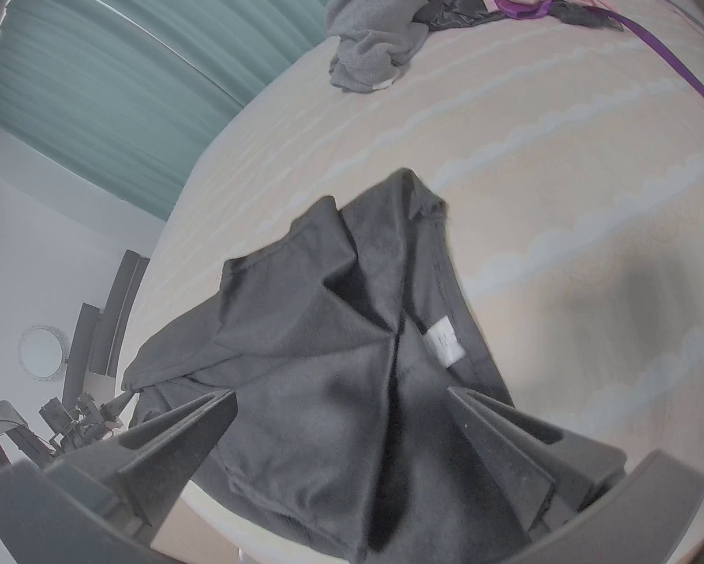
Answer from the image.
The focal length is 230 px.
the spot at pixel (285, 117) range from camera (inches):
15.1
more remote of the spot at pixel (158, 264) and the spot at pixel (192, 107):
spot at pixel (192, 107)
the spot at pixel (263, 390)/the spot at pixel (127, 257) closer to camera:
spot at pixel (263, 390)
